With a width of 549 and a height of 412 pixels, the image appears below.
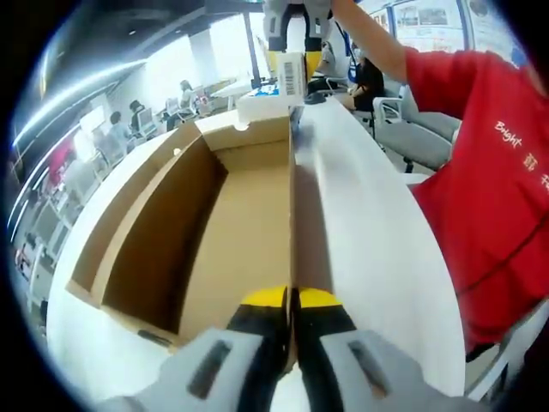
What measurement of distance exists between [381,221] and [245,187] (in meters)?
0.208

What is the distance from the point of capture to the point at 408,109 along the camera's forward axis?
83.7 centimetres

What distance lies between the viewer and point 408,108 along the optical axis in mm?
833

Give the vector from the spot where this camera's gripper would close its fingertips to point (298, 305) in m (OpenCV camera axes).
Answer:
(0.009, 0.003, -0.034)

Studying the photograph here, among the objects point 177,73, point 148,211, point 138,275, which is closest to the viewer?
point 138,275

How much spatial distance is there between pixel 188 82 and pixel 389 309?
4.537 metres

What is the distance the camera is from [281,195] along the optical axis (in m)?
0.262

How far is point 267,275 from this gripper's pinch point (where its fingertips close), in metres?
0.061

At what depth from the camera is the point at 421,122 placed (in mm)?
817

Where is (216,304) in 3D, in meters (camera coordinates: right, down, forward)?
(-0.073, 0.099, 0.161)

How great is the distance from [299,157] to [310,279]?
0.761ft

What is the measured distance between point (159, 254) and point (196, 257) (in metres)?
0.054

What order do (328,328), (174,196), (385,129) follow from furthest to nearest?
(385,129)
(174,196)
(328,328)

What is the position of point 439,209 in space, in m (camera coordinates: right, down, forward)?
(0.235, 0.001, 0.204)

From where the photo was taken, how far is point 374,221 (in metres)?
0.209

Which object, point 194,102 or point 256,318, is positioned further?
point 194,102

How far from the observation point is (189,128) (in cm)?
28.6

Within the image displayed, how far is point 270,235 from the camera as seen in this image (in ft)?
0.706

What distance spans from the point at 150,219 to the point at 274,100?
26.7 cm

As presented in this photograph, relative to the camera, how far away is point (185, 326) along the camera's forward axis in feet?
0.467

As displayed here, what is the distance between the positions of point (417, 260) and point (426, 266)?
0.015 m

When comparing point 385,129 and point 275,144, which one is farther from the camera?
point 385,129

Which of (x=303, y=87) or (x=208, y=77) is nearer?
(x=303, y=87)

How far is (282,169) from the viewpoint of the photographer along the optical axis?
306 mm

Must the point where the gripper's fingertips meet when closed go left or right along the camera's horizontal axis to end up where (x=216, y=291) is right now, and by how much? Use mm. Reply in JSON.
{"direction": "left", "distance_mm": 73}

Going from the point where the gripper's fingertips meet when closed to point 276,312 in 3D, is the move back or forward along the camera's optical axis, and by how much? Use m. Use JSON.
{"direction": "back", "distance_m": 0.046}

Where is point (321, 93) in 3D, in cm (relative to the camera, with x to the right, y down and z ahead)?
(14.1, -46.8, 61.9)
